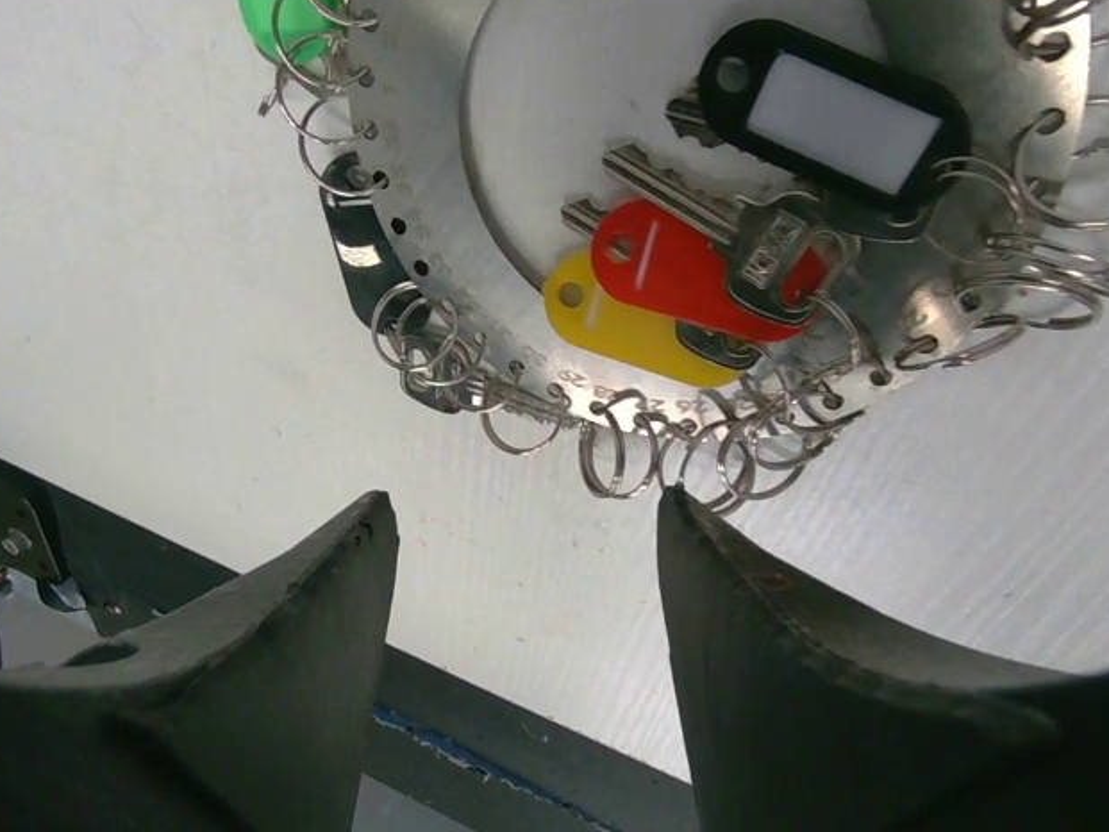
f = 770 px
Q: In a y-up frame laid over the photo, is the y component of the offset vector from the green tag at pixel (x=300, y=20) toward the yellow key at pixel (x=617, y=331) negative or positive?
(1) positive (2) negative
A: (2)
Q: In a photo editor, should I drag the red key at pixel (x=659, y=265) right or left to bring it horizontally closer to the green tag at pixel (x=300, y=20)?
(1) left (2) right
A: (1)
Q: Trimming a strip off just one side edge, which side, right or left, would you crop to cut out the green tag at pixel (x=300, y=20) but keep the yellow key at pixel (x=617, y=331)?
(1) left (2) right
A: (1)
Q: If pixel rows were numbered from the bottom of the photo upward, which of the red key at pixel (x=659, y=265) or the green tag at pixel (x=300, y=20) would sit on a lower-numbered row?
(1) the green tag (2) the red key
A: (2)
